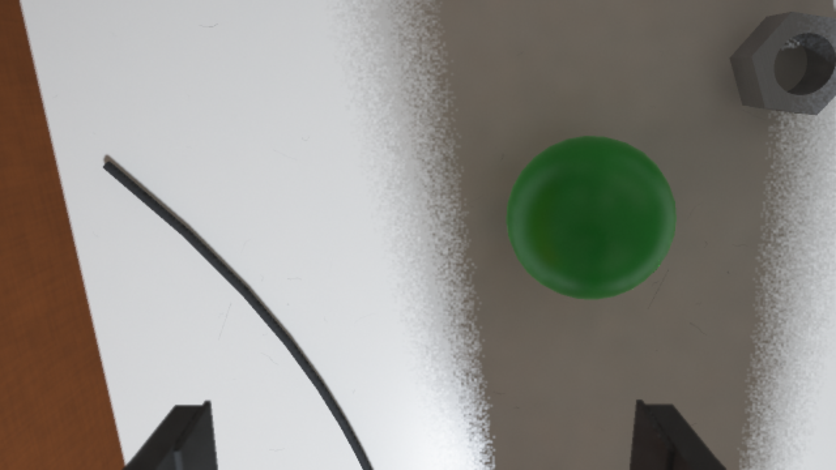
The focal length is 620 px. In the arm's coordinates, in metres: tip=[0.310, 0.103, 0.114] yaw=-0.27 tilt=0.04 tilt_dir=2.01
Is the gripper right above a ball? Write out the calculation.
Ball: pixel (591, 217)
Going straight down, the gripper lands at: (431, 237)
Error right in the image ≈ 0.049 m
Error up in the image ≈ 0.021 m
Image right, in the arm's axes = (cos(yaw), sin(yaw)) = (cos(-0.27), sin(-0.27)) = (0.964, -0.267)
Image up, in the arm's axes = (-sin(yaw), cos(yaw)) = (0.267, 0.964)
Move = error right × image right + error up × image up = 0.049 × (0.964, -0.267) + 0.021 × (0.267, 0.964) = (0.053, 0.007) m
Target = tip + move = (0.310, 0.103) + (0.053, 0.007) = (0.363, 0.110) m
Distance to move = √(0.053² + 0.007²) = 0.053 m
Lined up (within 0.02 m)? 0.053 ≥ 0.02, so no
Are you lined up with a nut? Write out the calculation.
Nut: pixel (763, 52)
Going straight down, the gripper lands at: (431, 237)
Error right in the image ≈ 0.113 m
Error up in the image ≈ 0.070 m
Image right, in the arm's axes = (cos(yaw), sin(yaw)) = (cos(-0.27), sin(-0.27)) = (0.964, -0.267)
Image up, in the arm's axes = (-sin(yaw), cos(yaw)) = (0.267, 0.964)
Move = error right × image right + error up × image up = 0.113 × (0.964, -0.267) + 0.070 × (0.267, 0.964) = (0.128, 0.037) m
Target = tip + move = (0.310, 0.103) + (0.128, 0.037) = (0.438, 0.140) m
Distance to move = √(0.128² + 0.037²) = 0.133 m
Lined up (within 0.02 m)? 0.133 ≥ 0.02, so no
